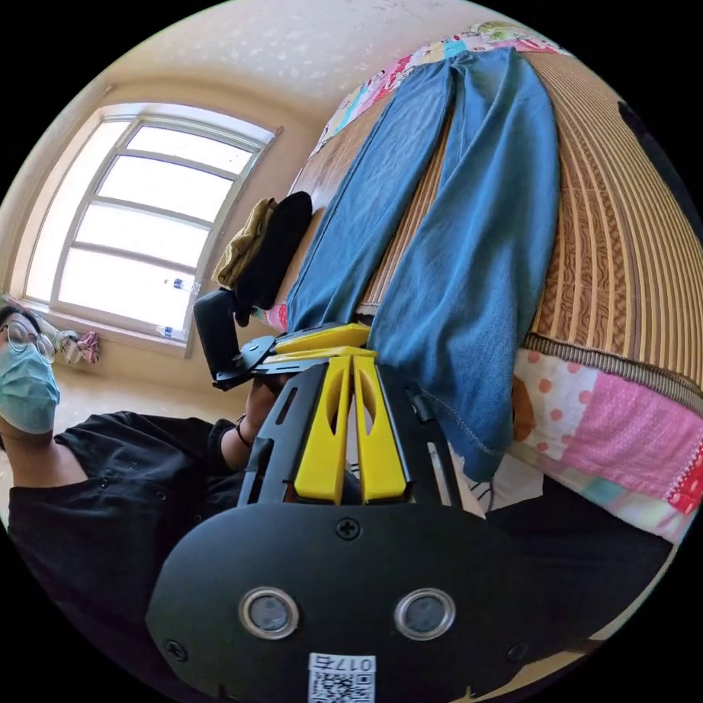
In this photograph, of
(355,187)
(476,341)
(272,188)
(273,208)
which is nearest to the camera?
(476,341)

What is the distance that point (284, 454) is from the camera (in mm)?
66

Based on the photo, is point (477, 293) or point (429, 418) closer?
point (429, 418)

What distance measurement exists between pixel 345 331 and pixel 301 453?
5.48 inches

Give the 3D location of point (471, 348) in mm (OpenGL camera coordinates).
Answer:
(72, 2, -118)

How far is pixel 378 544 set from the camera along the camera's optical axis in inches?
1.49

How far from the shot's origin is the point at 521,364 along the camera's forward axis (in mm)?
108

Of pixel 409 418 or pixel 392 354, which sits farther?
pixel 392 354

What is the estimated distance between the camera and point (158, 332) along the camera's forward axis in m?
1.105

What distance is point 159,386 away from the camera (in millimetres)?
1105

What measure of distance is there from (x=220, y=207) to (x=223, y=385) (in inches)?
62.06

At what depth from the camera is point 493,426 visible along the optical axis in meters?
0.105

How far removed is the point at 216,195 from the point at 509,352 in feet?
6.017

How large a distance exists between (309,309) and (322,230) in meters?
0.192

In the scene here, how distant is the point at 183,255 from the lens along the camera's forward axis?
1.114m

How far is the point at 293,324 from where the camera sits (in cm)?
38.5

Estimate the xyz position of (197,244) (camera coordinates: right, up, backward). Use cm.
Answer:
(-105.7, 75.3, -114.9)

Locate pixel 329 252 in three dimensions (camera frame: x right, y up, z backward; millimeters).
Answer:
(-37, 163, -332)

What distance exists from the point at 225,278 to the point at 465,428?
24.94 inches

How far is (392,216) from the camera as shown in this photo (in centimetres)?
21.6

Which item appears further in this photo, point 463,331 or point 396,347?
point 396,347

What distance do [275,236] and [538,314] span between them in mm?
569

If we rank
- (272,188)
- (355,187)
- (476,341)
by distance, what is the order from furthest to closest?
1. (272,188)
2. (355,187)
3. (476,341)
